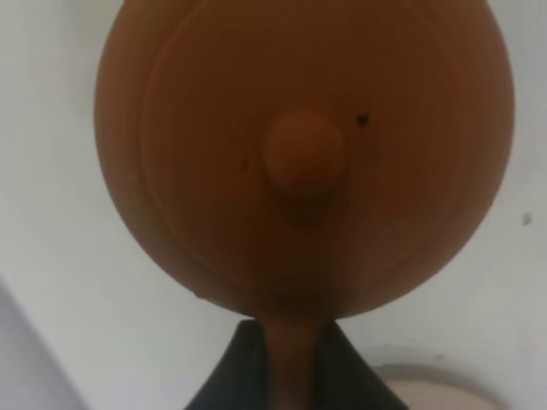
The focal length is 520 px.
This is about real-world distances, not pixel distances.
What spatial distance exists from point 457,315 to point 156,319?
0.20m

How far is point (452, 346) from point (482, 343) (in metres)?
0.02

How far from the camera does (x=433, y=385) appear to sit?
306 mm

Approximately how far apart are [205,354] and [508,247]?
8.59 inches

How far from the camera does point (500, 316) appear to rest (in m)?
0.26

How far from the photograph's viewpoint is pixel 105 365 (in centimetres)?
40.9

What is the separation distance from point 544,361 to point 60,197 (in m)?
0.30

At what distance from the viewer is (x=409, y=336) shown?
0.956ft

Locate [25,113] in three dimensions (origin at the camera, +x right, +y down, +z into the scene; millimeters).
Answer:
(-146, -53, 311)

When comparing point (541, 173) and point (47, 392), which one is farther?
point (47, 392)

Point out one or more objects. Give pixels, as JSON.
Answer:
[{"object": "brown teapot", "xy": [304, 155]}]

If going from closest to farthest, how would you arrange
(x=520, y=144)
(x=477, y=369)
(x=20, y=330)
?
(x=520, y=144), (x=477, y=369), (x=20, y=330)

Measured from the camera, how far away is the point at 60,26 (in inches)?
10.51

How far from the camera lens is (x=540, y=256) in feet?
0.74

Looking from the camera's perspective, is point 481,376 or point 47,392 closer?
point 481,376

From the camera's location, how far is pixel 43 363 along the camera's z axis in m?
0.44

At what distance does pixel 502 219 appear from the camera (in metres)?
0.22

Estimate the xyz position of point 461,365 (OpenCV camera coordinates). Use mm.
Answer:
(104, 89, 287)
